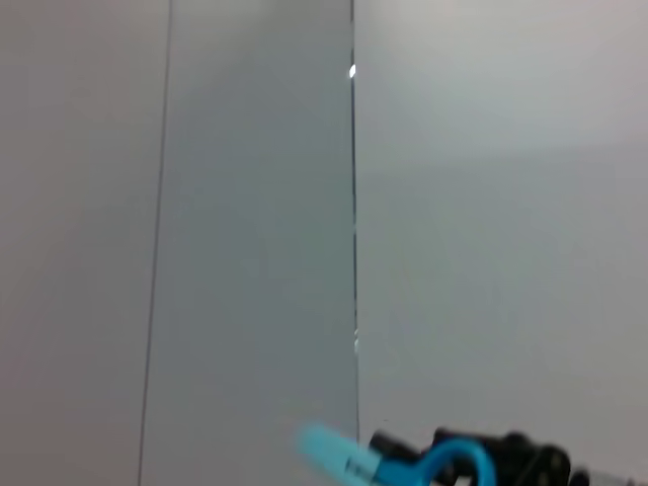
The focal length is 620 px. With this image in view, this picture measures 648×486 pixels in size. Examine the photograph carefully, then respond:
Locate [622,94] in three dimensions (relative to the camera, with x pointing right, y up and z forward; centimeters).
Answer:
(37.6, 18.7, 76.9)

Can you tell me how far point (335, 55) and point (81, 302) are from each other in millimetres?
594

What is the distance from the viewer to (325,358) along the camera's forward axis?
0.753 metres

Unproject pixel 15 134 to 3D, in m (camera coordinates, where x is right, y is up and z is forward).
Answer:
(-0.196, 0.073, 0.405)

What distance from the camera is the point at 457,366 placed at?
77.4 centimetres

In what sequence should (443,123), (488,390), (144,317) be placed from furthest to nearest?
(443,123)
(488,390)
(144,317)

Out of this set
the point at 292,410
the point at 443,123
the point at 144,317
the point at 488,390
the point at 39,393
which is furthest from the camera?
the point at 443,123

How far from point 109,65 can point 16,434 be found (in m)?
0.282

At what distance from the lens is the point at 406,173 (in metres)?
0.861

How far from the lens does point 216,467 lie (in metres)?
0.544

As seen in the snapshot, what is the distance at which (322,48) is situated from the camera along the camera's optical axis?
0.865m

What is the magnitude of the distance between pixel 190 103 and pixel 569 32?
0.528m

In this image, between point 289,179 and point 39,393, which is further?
point 289,179

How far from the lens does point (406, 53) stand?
905mm

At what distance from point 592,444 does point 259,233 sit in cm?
44.0

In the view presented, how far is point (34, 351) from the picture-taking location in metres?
0.395

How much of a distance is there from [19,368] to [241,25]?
44.8 centimetres

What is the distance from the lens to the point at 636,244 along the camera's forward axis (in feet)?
2.367

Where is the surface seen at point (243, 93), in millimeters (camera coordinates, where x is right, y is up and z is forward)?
(-79, 164, 665)

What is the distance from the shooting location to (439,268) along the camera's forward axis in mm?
810

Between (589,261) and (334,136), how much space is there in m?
0.365

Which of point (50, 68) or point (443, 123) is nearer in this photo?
point (50, 68)

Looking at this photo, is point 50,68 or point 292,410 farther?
point 292,410
